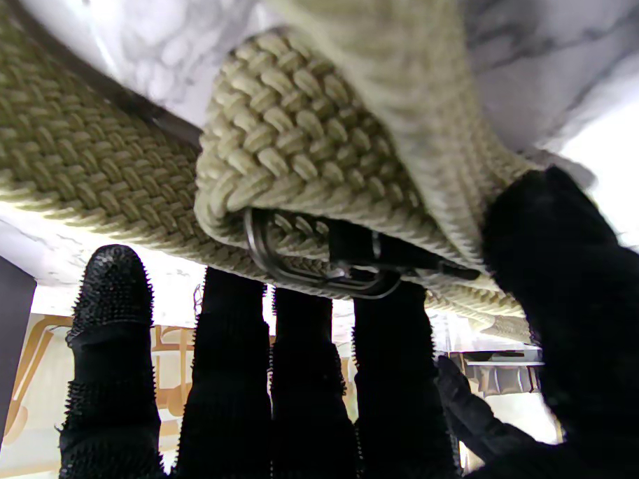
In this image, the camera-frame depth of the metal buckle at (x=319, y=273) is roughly 9 cm.
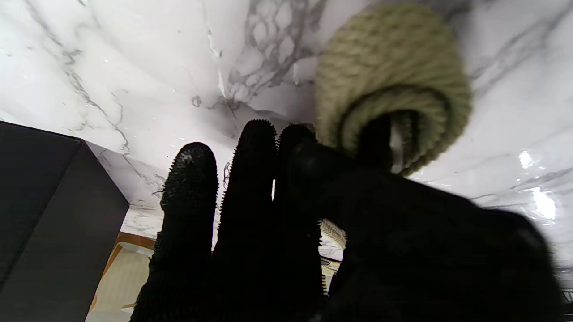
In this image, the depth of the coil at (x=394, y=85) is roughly 8 cm.
